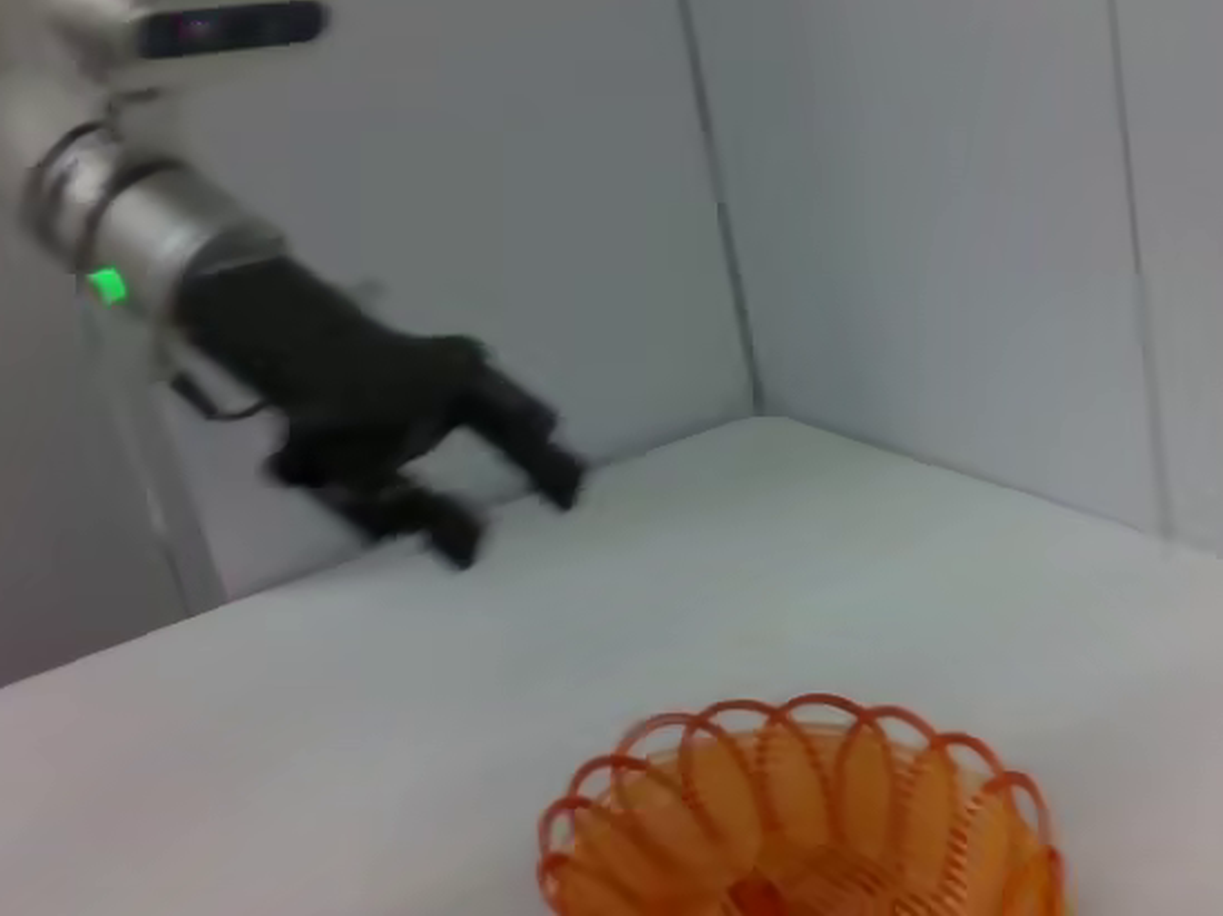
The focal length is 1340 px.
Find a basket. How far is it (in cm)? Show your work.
Location: (811, 805)
Opposite edges: (551, 805), (1043, 805)
Size in pixels = 1043 − 551 = 492 px
Actual size ≈ 16.7 cm
Distance from the camera = focal length × actual size / size in pixels = 1340 × 16.7 / 492 = 45.5 cm
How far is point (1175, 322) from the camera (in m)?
0.592
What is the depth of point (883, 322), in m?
0.800
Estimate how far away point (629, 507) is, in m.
0.851
